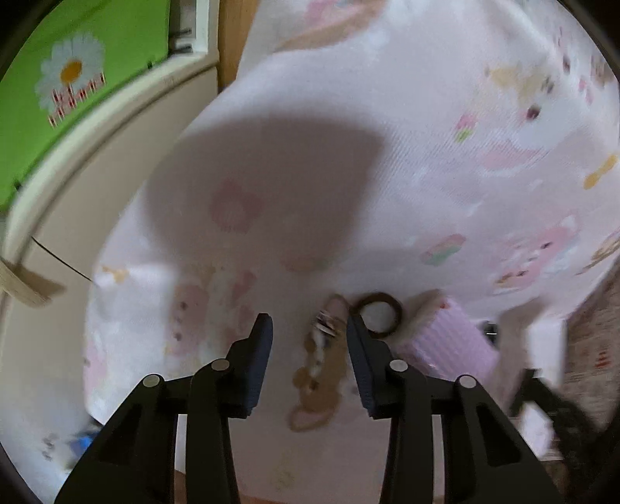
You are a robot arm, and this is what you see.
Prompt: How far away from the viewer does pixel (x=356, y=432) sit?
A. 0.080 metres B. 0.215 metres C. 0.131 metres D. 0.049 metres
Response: C. 0.131 metres

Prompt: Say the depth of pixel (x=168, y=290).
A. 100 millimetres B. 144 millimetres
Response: B. 144 millimetres

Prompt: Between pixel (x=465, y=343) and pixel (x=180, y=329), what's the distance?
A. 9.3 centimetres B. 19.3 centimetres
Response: B. 19.3 centimetres

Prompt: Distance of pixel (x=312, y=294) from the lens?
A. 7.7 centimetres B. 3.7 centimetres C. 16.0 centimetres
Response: C. 16.0 centimetres

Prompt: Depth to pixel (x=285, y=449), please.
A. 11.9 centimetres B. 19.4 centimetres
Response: A. 11.9 centimetres

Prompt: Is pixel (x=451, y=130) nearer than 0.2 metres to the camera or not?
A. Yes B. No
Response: A. Yes

